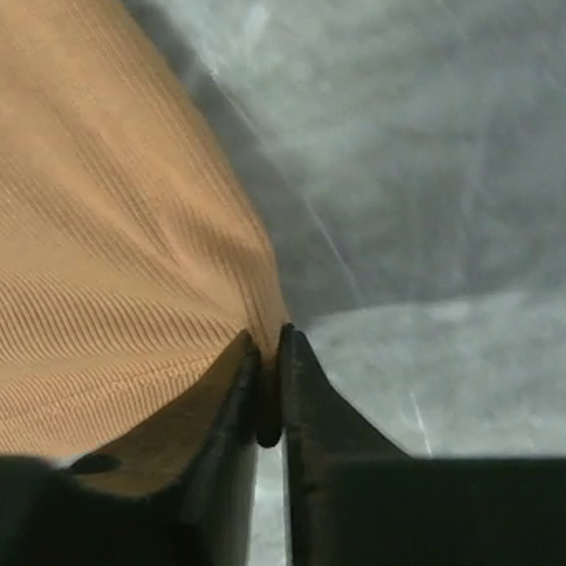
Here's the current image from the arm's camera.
What lateral offset separates the ribbed cloth located at (10, 247) from the gripper's fingertips?
[1] right 5.8 centimeters
[2] left 5.8 centimeters
[2]
Robot self-check: advance 3 centimeters in gripper direction; still short of the ribbed cloth located at (10, 247)?
[1] Yes
[2] No
[2]
